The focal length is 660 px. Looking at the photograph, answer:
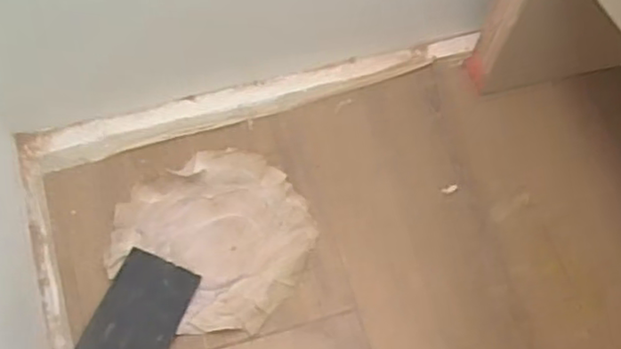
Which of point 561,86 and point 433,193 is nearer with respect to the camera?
point 433,193

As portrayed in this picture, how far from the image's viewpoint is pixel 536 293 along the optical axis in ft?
2.005

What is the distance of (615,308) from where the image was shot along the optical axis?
0.611 meters

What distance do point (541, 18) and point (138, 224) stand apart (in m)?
0.403

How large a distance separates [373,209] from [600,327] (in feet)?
0.781

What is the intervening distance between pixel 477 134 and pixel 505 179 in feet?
0.186

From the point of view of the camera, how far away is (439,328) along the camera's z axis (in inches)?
23.44

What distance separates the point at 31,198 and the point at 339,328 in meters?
0.323

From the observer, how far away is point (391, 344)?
1.929 ft

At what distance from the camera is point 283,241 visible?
625 mm

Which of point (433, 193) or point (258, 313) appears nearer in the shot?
point (258, 313)

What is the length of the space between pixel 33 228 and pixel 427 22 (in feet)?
1.485

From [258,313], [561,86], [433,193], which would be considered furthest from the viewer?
[561,86]

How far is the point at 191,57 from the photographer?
2.239 feet

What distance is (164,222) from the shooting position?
62.1 cm

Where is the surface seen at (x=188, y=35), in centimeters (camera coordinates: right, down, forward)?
(-12.0, -13.4, 67.2)

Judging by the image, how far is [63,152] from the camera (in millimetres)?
662

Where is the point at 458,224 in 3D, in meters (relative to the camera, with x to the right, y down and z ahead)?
(0.143, 0.049, 0.640)

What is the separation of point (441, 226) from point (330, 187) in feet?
0.376

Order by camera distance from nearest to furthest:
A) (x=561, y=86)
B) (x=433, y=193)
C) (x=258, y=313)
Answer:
(x=258, y=313) < (x=433, y=193) < (x=561, y=86)

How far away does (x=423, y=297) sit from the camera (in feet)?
1.998

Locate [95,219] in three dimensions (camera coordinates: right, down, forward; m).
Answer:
(-0.204, 0.044, 0.629)
